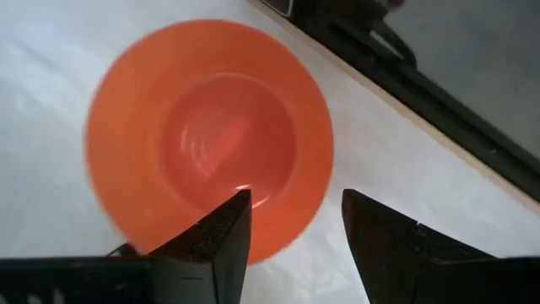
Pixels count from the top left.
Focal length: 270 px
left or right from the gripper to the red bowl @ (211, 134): left
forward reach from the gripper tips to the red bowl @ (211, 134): 9.0 cm
